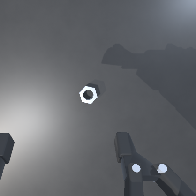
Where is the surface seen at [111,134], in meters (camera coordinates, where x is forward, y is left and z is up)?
(0.375, -0.029, -0.080)

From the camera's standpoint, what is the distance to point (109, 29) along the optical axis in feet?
1.143

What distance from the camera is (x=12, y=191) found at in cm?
36.6

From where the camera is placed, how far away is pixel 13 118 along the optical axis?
34.8 centimetres

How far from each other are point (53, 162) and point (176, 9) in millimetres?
400

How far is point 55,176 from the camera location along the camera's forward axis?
37.3cm

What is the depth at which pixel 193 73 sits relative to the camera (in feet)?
1.237

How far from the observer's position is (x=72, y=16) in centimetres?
33.7

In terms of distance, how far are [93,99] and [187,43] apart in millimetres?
219

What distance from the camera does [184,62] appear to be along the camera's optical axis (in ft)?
1.222

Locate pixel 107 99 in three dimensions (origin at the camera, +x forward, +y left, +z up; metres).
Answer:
(0.364, -0.019, -0.003)

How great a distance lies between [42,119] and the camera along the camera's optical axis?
1.163ft

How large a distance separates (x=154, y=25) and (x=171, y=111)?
7.07 inches

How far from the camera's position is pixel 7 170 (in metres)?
0.359

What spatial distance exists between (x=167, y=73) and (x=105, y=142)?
0.630 ft

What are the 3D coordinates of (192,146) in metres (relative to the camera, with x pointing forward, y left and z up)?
(0.397, -0.203, -0.105)
